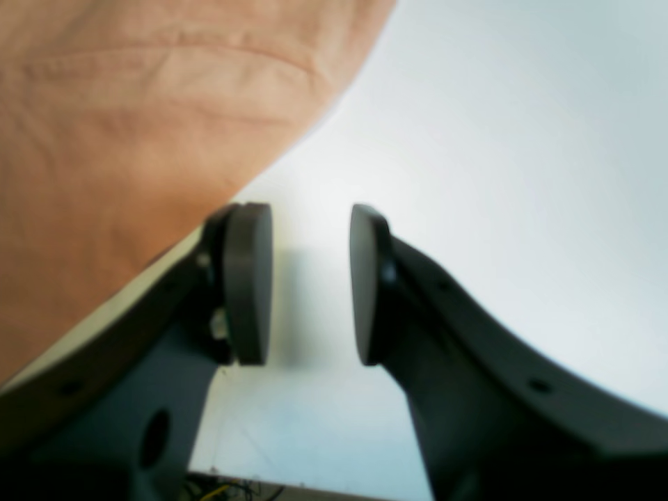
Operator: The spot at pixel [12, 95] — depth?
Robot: About 0.164 meters.
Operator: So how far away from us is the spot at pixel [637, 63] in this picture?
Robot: About 0.151 meters.
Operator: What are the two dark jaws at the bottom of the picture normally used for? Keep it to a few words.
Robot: Gripping and picking things up
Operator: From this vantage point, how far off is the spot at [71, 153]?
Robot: About 0.162 meters.
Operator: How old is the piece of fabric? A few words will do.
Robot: Can't tell from the photo
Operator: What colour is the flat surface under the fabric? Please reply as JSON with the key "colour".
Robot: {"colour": "white"}
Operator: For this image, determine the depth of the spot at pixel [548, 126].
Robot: About 0.152 meters.
